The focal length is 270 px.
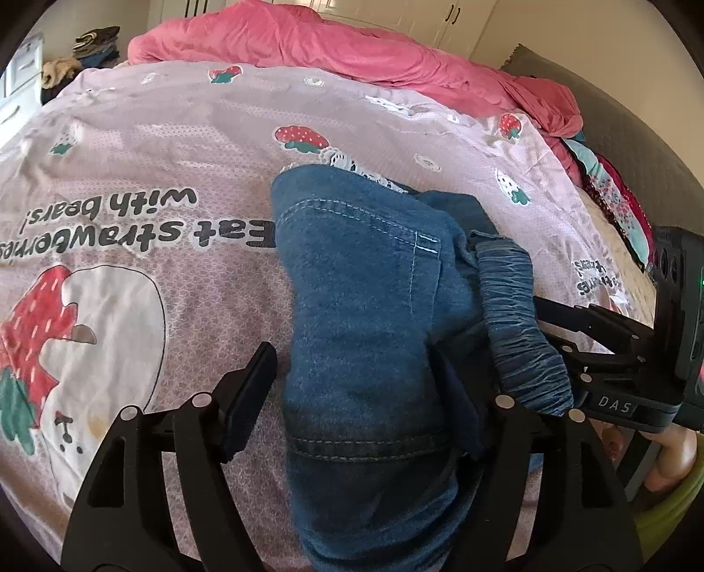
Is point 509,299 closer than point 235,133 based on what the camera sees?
Yes

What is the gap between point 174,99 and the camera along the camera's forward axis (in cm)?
23.8

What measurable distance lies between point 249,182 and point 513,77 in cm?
143.0

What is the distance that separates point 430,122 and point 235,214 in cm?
39.4

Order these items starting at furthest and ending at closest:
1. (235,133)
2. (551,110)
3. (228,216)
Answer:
1. (551,110)
2. (235,133)
3. (228,216)

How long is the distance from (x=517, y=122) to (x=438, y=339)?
1.903 ft

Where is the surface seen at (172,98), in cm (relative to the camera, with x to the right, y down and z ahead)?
(-23.9, -24.3, 23.9)

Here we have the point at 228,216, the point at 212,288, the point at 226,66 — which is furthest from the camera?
the point at 226,66

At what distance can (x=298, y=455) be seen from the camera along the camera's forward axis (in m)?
0.07

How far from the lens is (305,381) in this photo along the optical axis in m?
0.08

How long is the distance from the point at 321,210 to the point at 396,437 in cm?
9.1

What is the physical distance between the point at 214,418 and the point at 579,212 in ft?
2.01

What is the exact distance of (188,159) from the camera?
0.18 m

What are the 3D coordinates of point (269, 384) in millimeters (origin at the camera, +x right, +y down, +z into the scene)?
(-33, 42, 100)

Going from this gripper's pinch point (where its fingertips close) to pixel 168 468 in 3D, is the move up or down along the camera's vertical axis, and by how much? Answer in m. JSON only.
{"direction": "down", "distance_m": 0.042}

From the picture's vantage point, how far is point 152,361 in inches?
3.85

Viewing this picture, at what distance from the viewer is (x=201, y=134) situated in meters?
0.20

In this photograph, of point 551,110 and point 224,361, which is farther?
point 551,110

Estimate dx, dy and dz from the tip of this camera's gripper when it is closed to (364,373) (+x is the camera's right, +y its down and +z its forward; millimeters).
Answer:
(5, -5, -47)

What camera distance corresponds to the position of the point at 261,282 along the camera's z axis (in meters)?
0.14

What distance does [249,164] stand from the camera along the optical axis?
0.640ft

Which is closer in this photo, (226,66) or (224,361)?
(224,361)

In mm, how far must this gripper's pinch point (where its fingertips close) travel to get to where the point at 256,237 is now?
88

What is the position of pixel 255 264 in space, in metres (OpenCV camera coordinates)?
(-0.054, -0.009, 0.146)

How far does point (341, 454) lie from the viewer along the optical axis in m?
0.07

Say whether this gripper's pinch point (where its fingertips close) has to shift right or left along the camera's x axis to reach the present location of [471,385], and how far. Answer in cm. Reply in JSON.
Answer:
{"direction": "right", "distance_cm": 3.9}
